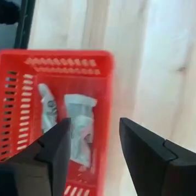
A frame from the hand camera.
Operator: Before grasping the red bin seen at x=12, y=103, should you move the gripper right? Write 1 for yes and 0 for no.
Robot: 0
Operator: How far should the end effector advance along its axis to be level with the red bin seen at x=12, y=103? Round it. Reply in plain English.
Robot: In the pointing direction, the distance still to close between the jaws and the red bin seen at x=12, y=103 is 8 centimetres.
